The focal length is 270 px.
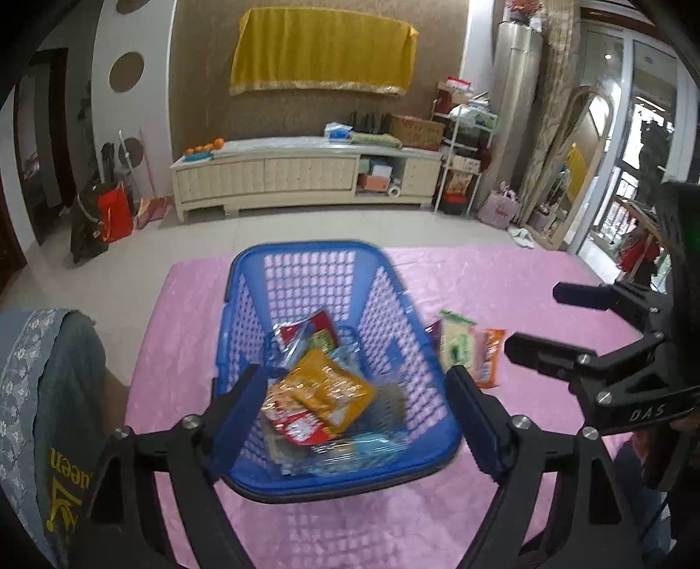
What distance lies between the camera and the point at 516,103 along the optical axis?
1.294 meters

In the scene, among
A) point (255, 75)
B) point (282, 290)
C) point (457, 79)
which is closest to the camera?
point (282, 290)

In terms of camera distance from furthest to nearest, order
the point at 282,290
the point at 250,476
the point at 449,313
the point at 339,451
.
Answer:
the point at 449,313 > the point at 282,290 > the point at 339,451 > the point at 250,476

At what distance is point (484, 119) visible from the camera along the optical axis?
1385 millimetres

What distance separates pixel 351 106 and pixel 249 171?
85.0cm

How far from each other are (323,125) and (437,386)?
187.8 cm

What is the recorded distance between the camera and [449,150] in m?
1.537

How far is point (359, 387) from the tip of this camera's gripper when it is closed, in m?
0.145

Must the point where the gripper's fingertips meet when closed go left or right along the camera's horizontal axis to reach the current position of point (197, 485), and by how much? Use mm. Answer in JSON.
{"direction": "left", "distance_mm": 39}

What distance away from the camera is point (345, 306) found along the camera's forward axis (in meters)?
0.379

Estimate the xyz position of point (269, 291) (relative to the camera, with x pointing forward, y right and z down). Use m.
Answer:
(0.335, -0.110, -0.004)

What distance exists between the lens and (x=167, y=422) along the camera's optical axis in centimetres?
24.0

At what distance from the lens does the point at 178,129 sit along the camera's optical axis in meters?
1.275

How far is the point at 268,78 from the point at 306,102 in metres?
0.333

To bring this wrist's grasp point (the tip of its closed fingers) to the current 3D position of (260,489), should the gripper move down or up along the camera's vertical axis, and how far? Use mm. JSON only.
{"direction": "down", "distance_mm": 81}

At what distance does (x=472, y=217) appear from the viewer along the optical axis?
6.223 feet

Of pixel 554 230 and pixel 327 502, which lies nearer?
pixel 327 502

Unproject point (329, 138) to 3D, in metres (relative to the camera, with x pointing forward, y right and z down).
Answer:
(1.445, -0.159, -0.957)

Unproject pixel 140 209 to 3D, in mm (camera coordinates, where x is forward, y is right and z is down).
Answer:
(1341, -1478, -583)

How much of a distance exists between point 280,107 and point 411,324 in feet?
5.925

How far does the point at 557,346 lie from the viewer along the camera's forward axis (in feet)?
0.332

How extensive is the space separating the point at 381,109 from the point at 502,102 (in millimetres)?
909

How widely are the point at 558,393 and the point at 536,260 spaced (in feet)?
1.465

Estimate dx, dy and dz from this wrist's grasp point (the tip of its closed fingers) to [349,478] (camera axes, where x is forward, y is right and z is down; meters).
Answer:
(0.003, -0.003, 0.075)

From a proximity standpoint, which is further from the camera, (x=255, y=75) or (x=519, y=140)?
(x=519, y=140)

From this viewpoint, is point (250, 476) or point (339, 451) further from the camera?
point (339, 451)

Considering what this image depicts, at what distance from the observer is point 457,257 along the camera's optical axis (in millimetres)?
580
